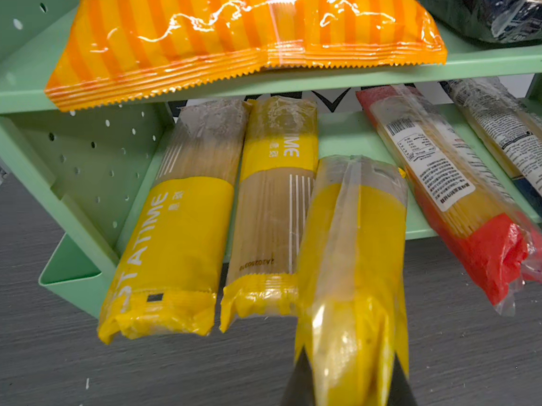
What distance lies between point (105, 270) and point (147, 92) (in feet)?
0.603

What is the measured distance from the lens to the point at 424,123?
0.308 metres

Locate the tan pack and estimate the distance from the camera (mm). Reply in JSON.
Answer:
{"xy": [277, 202], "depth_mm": 275}

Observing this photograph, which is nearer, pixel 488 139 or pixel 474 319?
pixel 488 139

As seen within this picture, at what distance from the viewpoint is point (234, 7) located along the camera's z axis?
0.476 feet

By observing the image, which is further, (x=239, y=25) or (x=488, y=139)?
(x=488, y=139)

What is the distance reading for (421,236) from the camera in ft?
0.878

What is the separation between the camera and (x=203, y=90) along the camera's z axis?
17.9 centimetres

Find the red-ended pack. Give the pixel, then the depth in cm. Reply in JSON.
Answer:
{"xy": [458, 202], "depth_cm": 23.3}

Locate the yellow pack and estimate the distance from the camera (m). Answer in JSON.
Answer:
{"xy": [174, 251], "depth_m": 0.259}

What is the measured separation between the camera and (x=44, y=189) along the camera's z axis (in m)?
0.236

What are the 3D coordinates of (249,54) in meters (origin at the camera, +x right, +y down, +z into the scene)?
(-0.009, -0.067, 0.153)

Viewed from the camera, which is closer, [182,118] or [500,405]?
[500,405]

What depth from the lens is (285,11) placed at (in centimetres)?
14.4

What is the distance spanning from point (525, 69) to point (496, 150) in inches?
6.40

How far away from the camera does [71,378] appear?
0.386 metres

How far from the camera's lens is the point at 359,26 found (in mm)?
144

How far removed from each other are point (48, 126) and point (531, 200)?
389 mm

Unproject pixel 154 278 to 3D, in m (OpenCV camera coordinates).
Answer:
(-0.076, 0.048, 0.248)

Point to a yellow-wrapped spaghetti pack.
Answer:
[353, 251]

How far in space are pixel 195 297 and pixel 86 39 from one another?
15.5 cm
